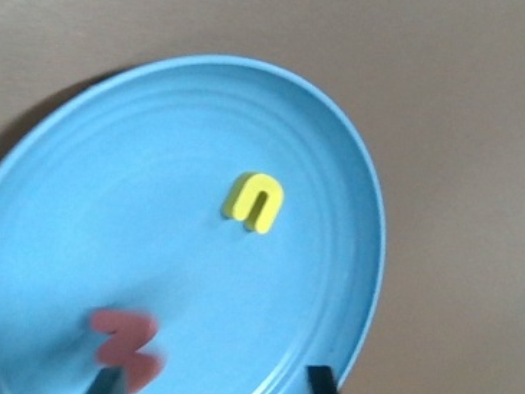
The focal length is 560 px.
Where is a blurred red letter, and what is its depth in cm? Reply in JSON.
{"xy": [124, 344], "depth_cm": 21.7}
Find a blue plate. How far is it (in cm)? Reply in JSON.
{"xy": [36, 273], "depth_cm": 19.9}
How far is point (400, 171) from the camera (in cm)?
30.3
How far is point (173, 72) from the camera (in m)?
0.196
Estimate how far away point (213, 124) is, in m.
0.225
